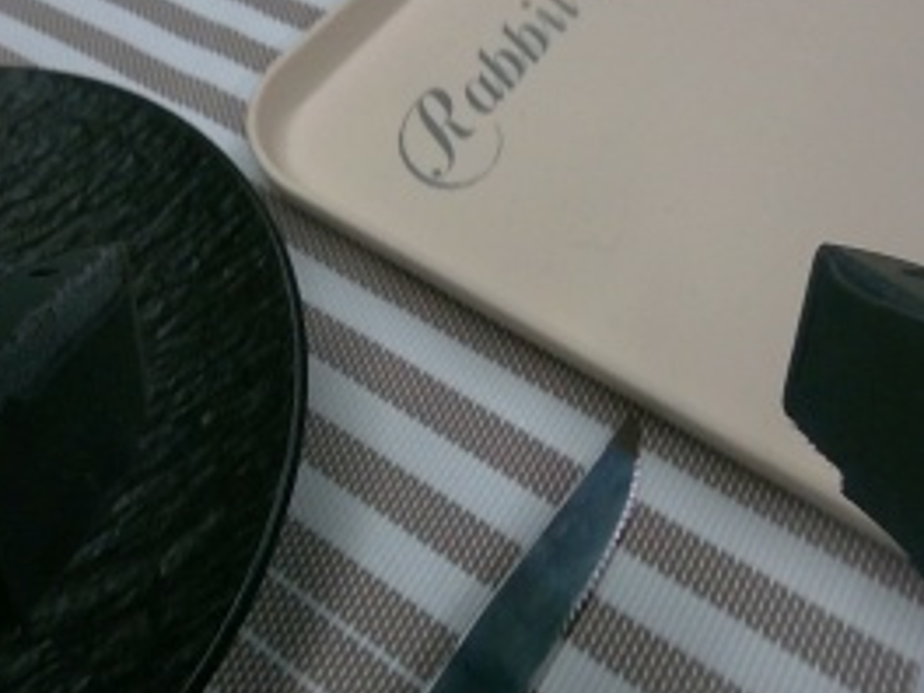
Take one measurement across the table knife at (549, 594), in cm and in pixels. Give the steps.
True size ≈ 1.5 cm
Endpoints: (512, 567), (574, 613)
Size in the image = √((574 − 512)² + (613 − 567)²) = 77 px
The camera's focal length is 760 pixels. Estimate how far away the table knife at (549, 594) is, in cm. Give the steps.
Distance = focal length × true size ÷ size in the image = 760 × 1.5 ÷ 77 = 14.8 cm
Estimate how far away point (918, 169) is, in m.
0.201
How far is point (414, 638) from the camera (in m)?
0.156
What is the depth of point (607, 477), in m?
0.168
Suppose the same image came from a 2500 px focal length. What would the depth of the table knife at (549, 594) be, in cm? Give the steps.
Distance = focal length × true size ÷ size in the image = 2500 × 1.5 ÷ 77 = 48.7 cm
